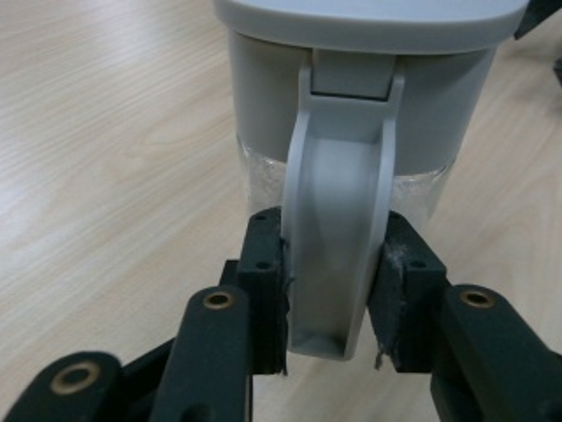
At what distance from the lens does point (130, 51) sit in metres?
0.309

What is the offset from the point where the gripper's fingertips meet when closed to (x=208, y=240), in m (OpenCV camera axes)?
(-0.047, 0.006, 0.067)

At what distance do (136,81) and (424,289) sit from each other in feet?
0.877

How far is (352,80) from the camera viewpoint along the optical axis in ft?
0.250

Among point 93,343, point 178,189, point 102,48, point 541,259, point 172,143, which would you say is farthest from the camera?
point 102,48

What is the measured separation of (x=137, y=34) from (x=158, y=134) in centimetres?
15.2

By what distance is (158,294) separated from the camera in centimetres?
16.2

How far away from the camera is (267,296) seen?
0.074m

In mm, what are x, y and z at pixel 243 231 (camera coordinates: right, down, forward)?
(-18, 10, 184)

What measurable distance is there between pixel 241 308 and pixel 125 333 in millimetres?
104

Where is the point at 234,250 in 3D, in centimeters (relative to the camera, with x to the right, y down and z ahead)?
(-2.1, 1.8, 17.6)

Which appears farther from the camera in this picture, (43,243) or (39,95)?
(39,95)

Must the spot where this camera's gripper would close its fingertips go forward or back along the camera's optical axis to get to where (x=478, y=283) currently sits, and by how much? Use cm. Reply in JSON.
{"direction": "forward", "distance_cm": 4.9}

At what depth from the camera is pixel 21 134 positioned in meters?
0.237

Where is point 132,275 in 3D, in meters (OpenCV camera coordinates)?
(-0.065, 0.028, 0.168)

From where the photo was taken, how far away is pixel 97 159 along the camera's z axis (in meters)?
0.221

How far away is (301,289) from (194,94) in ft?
0.695

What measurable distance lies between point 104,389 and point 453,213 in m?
0.176

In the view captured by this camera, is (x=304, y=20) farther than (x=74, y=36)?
No

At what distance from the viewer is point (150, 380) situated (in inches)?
2.65

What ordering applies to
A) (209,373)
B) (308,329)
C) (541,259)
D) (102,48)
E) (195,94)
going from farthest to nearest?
(102,48), (195,94), (541,259), (308,329), (209,373)

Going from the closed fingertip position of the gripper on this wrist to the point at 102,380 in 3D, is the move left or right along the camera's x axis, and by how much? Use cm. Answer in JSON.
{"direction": "left", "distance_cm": 3.9}

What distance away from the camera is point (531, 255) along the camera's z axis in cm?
17.0

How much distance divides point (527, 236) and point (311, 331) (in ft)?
0.457

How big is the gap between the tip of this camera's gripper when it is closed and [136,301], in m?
0.092

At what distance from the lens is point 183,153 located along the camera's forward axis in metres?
0.222

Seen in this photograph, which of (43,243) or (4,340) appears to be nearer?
(4,340)
